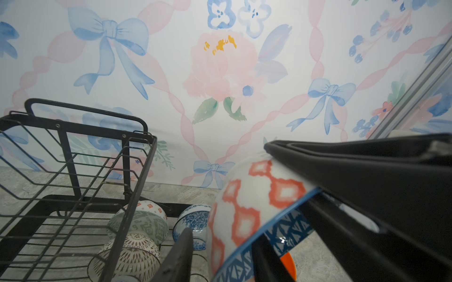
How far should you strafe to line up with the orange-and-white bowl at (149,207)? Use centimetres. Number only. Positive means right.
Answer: -14.4
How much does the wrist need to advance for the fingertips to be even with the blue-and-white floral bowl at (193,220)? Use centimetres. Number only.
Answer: 21.9
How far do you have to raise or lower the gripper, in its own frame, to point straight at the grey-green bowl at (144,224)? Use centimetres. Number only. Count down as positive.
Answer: 17.6
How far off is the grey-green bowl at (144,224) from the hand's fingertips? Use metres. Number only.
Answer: 0.273
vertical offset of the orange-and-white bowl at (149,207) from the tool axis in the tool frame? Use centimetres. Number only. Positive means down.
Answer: 15.8
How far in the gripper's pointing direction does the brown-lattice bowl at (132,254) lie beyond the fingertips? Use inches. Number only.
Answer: 3.6
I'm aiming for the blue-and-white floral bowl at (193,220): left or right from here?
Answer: left
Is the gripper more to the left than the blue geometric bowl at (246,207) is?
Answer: Yes.
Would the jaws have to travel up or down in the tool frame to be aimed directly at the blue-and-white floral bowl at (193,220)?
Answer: down
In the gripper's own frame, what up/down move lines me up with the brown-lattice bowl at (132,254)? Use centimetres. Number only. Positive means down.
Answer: 17.0
